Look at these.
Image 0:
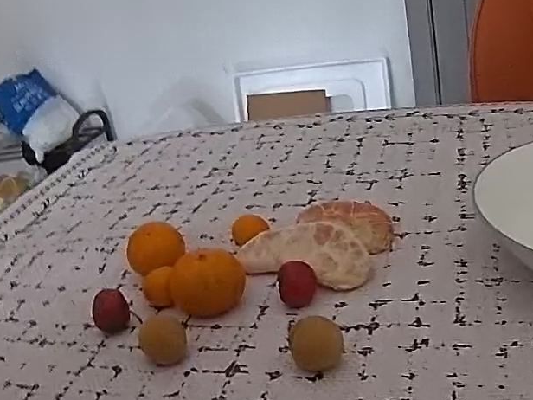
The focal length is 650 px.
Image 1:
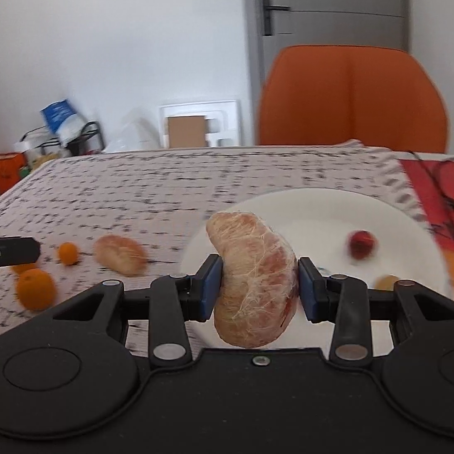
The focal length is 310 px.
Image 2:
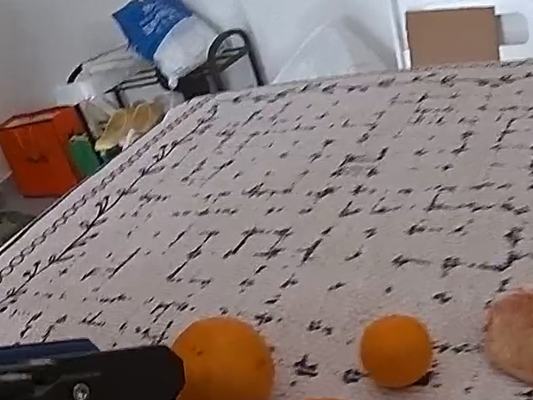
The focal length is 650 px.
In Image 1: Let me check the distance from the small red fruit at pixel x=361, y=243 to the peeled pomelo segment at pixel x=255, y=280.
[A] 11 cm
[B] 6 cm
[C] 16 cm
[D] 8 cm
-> [C] 16 cm
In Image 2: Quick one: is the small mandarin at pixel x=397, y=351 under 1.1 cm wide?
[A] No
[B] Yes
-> [A] No
